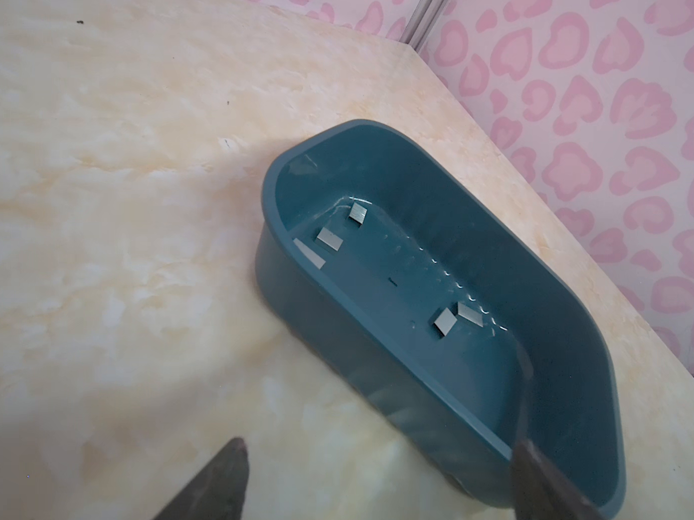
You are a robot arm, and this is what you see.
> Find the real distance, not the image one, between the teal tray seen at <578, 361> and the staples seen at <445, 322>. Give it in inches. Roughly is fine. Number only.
4
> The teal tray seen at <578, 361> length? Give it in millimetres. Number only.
238
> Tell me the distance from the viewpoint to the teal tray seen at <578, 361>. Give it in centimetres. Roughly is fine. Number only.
25
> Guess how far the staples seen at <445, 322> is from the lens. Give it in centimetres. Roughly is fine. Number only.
26
